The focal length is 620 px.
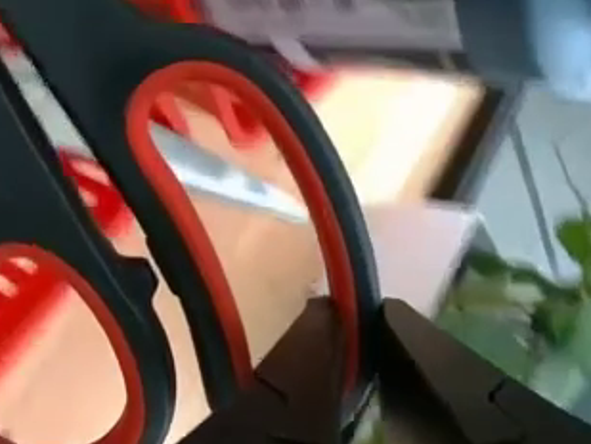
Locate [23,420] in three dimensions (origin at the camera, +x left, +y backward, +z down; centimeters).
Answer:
(8.8, -20.0, 6.4)

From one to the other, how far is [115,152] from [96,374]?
0.490 feet

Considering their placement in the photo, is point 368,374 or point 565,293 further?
point 565,293

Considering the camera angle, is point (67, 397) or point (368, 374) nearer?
point (368, 374)

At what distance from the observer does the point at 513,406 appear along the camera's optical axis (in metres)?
0.067

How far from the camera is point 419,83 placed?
0.338m

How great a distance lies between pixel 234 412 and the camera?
0.066 metres

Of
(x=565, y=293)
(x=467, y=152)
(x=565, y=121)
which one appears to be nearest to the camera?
(x=565, y=293)

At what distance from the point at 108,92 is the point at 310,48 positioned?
0.222ft

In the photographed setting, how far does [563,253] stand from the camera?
0.874ft

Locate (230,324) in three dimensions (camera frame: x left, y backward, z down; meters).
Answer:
(0.010, -0.098, 0.016)

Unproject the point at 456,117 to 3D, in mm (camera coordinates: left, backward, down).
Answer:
(-98, -377, -64)

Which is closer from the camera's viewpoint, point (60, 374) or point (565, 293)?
point (60, 374)

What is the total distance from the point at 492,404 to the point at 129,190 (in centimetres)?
5.8

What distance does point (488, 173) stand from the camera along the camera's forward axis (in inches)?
14.85

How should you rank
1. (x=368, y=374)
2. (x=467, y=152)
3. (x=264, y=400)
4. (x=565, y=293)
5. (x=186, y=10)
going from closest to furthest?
(x=264, y=400) < (x=368, y=374) < (x=186, y=10) < (x=565, y=293) < (x=467, y=152)

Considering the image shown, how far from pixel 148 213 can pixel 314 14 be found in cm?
6.6

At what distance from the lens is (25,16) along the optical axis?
0.085 m

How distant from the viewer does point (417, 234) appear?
0.275 m

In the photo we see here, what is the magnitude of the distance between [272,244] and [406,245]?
5.9 cm

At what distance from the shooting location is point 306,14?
0.136 metres

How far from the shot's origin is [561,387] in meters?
0.223

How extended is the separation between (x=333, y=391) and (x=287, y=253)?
0.695ft
